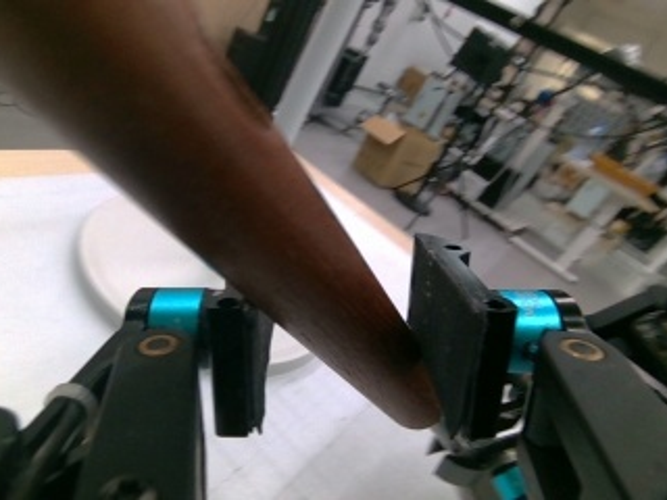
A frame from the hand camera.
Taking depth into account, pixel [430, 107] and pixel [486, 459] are 12.1 ft apart.
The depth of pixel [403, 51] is 12.8 ft.
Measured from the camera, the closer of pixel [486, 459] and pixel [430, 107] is pixel [486, 459].
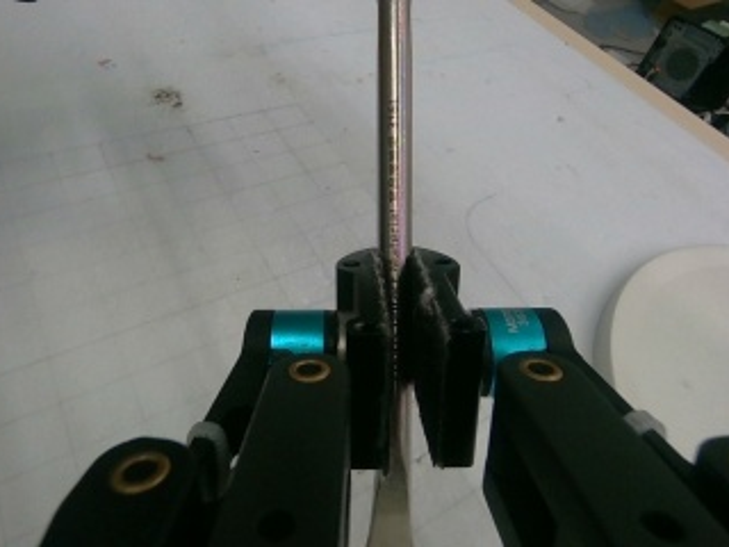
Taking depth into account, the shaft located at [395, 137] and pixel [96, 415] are 0.5 ft apart.
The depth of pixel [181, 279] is 0.7 ft.
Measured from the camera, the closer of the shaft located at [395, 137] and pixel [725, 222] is the shaft located at [395, 137].
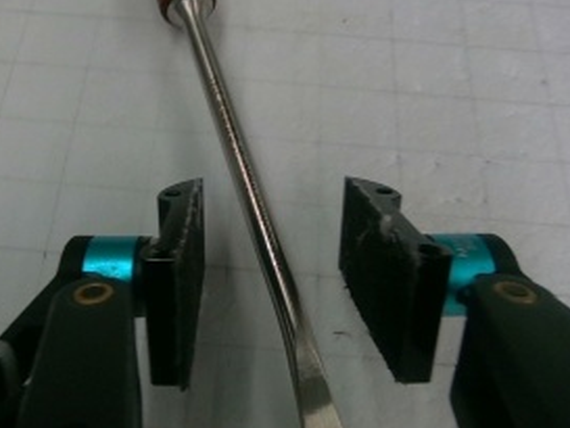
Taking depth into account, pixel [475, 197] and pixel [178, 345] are 0.3 ft apart.
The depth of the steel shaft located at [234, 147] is 0.4 ft.
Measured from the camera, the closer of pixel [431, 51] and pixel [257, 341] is pixel [257, 341].
